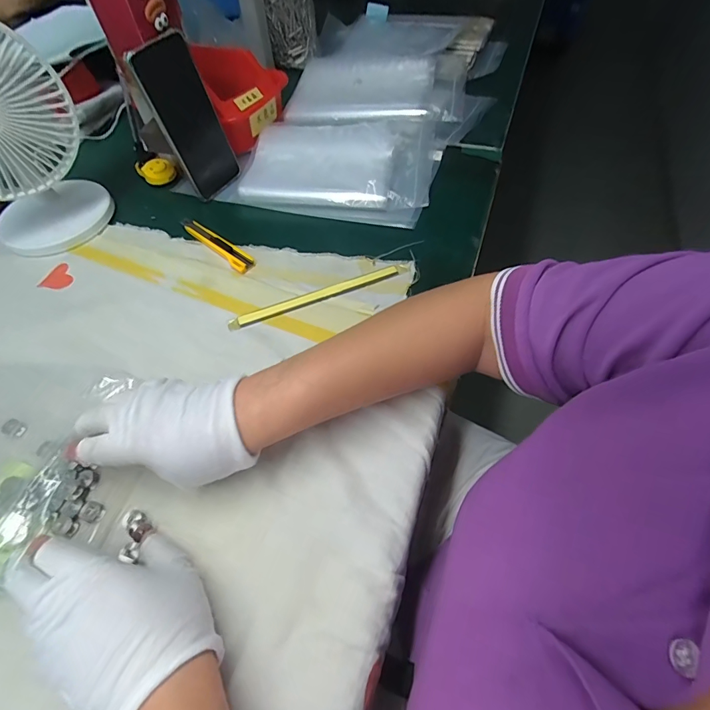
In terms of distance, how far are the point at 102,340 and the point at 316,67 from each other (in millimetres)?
575

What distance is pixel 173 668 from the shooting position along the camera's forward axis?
0.710ft

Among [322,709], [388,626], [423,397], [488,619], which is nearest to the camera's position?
[488,619]

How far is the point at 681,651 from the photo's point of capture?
150 millimetres

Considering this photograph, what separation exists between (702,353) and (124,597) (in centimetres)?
32.2

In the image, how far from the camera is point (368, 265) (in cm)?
45.8

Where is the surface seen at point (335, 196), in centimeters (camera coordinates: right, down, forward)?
(-2.5, -19.8, 51.5)

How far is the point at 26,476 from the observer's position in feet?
1.12

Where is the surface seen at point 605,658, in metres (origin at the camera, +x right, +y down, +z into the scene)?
(0.101, 0.123, 0.166)

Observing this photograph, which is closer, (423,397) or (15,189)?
(423,397)

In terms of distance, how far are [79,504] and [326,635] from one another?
21.4 cm

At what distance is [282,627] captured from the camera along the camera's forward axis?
10.53 inches

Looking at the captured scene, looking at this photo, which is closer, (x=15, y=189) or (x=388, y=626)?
(x=388, y=626)

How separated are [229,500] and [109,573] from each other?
9.0 cm

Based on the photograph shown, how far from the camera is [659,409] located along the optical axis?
0.655ft

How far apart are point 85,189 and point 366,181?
37.4 cm

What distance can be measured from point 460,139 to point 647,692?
60.7 cm

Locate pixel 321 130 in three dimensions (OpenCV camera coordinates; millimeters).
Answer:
(-48, -318, 584)

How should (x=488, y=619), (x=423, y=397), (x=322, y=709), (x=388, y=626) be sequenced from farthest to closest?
1. (x=423, y=397)
2. (x=388, y=626)
3. (x=322, y=709)
4. (x=488, y=619)

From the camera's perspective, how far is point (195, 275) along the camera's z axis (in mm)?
463

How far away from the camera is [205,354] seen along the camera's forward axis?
39.6cm

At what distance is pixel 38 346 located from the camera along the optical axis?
40.6 centimetres

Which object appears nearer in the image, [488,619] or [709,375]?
[709,375]
